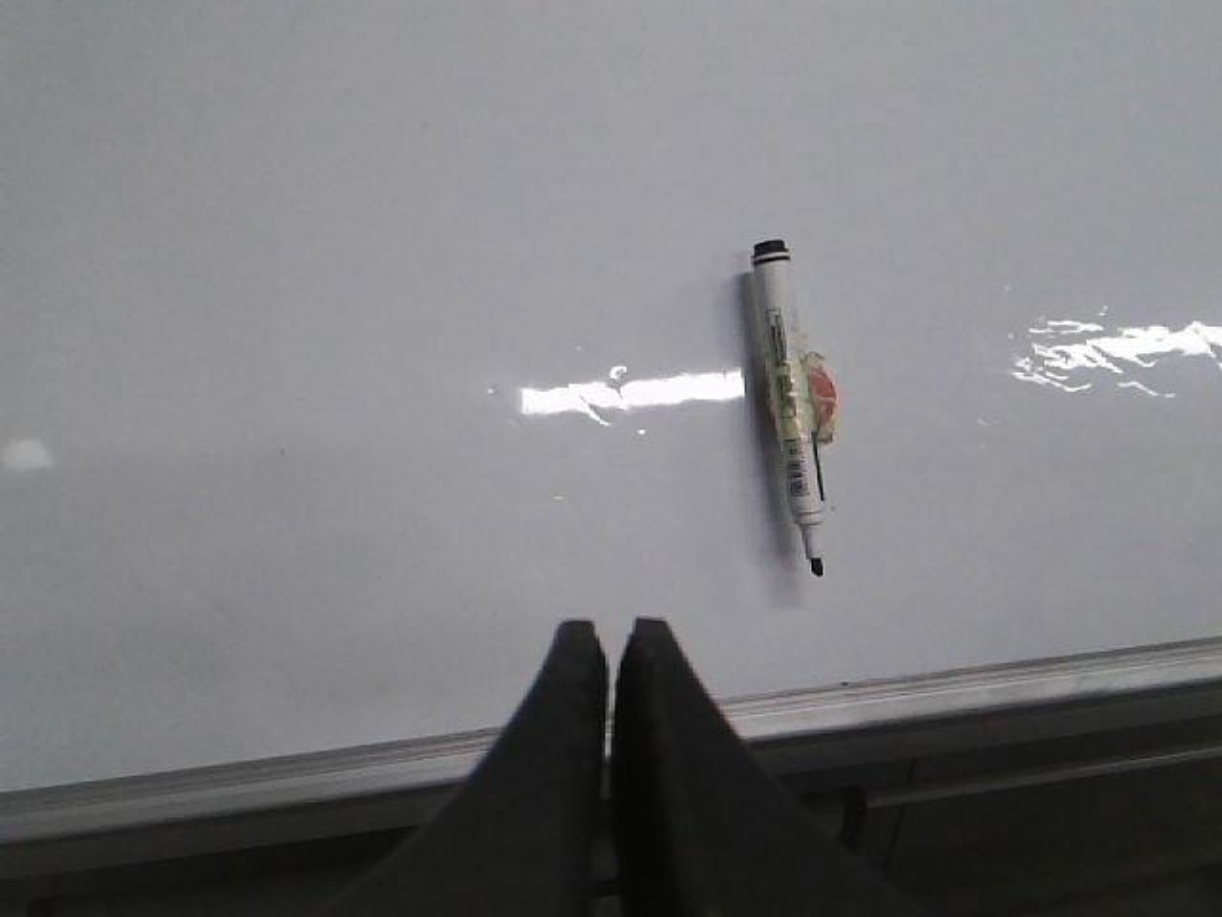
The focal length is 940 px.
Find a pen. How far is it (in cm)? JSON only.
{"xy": [774, 281], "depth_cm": 37.6}
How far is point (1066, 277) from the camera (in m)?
0.414
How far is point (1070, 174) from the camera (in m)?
0.414
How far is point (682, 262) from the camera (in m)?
0.392
